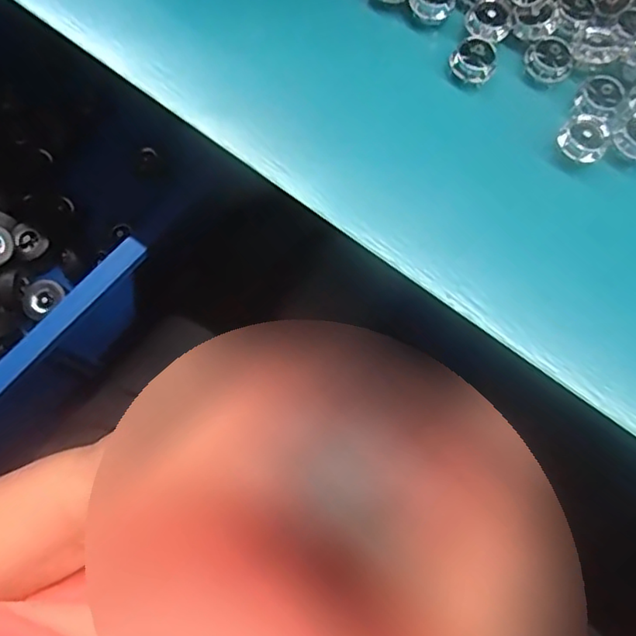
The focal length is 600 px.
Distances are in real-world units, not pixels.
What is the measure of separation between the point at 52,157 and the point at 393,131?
37.2cm

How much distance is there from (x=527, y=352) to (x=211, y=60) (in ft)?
0.764

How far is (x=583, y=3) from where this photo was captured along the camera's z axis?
1.105 ft

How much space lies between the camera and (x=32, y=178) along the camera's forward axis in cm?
54.8

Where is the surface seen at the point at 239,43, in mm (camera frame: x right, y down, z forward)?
(-45, -157, 342)

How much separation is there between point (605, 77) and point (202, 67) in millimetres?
219

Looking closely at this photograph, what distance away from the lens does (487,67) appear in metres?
0.320

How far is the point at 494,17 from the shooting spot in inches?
12.90

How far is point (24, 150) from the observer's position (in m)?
0.555

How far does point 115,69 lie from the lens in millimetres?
327

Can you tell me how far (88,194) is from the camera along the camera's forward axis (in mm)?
547

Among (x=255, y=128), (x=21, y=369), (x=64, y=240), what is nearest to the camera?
(x=255, y=128)

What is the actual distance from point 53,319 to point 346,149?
9.30 inches

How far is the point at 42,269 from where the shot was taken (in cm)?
52.2

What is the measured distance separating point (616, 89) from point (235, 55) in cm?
20.9

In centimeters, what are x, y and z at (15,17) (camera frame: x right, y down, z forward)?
(-26.4, -26.2, 52.2)

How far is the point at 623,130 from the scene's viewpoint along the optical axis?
313 mm

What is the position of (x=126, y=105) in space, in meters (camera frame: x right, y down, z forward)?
(-0.178, -0.198, 0.555)

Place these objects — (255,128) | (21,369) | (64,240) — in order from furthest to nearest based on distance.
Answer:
(64,240) > (21,369) > (255,128)

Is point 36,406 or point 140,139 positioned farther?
point 140,139

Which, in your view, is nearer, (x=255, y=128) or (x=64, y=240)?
(x=255, y=128)

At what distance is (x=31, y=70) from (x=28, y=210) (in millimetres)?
131

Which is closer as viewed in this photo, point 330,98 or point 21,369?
point 330,98
